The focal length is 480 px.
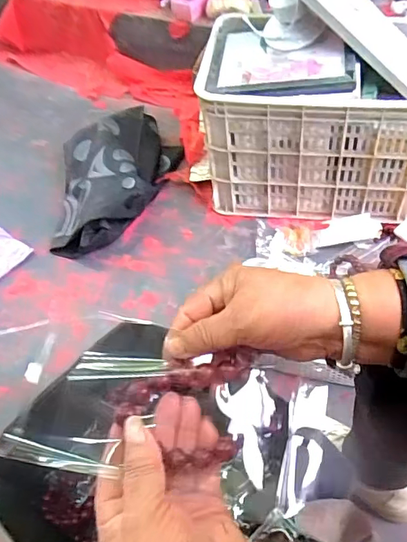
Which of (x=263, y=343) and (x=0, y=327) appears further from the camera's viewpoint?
(x=0, y=327)

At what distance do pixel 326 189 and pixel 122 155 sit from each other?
18.14 inches

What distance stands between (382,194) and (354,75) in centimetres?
26.4

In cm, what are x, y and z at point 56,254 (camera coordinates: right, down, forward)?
(-31.8, -3.0, 111.7)

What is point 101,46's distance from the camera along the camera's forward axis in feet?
5.434

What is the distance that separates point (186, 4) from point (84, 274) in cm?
87.6

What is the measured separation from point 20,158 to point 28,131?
11.7 cm

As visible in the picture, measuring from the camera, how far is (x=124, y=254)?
1.114 meters

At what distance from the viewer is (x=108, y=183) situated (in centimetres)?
109.2

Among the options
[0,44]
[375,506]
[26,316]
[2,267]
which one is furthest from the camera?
[0,44]

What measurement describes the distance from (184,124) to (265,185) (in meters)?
0.397

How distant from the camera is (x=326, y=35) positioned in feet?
3.042

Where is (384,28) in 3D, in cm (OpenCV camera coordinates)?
(37.9, -49.5, 97.9)

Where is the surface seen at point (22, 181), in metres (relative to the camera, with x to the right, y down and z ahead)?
(-0.466, -0.230, 1.352)

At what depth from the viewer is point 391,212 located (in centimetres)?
105.9

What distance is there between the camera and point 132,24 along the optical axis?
1.564 meters

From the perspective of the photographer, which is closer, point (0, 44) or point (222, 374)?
point (222, 374)

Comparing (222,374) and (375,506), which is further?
(375,506)

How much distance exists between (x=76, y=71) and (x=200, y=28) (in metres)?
0.512

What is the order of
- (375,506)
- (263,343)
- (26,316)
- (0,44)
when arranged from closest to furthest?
(263,343)
(375,506)
(26,316)
(0,44)

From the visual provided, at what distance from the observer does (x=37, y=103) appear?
63.00 inches

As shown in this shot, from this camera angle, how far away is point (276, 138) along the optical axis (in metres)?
0.977

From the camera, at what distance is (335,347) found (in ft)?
1.002
